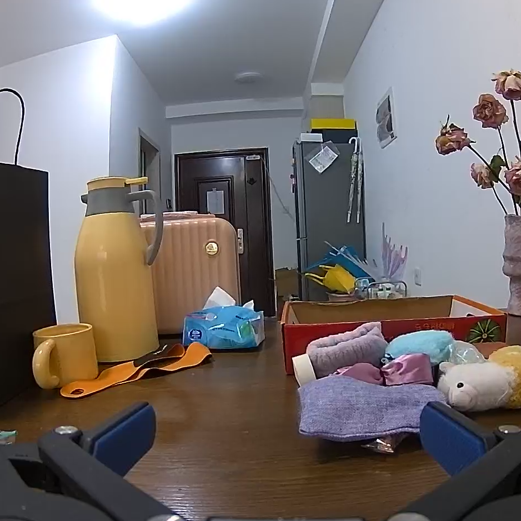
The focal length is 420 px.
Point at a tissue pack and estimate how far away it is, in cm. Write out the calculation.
Location: (224, 326)
Endpoints: (183, 329), (263, 326)
Span in the image = sqrt((263 - 183)^2 + (329 - 326)^2) = 80 px
Physical span ≈ 13.8 cm
Depth = focal length * physical span / span in the image = 420 * 13.8 / 80 = 72.5 cm
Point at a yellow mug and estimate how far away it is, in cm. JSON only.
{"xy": [66, 354], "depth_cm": 51.1}
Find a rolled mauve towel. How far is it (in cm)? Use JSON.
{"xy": [343, 346], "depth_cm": 49.7}
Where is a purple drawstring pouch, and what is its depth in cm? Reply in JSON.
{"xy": [360, 412], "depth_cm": 34.2}
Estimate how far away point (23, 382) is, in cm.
50.1
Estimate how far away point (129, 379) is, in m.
0.551
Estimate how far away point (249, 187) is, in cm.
501.4
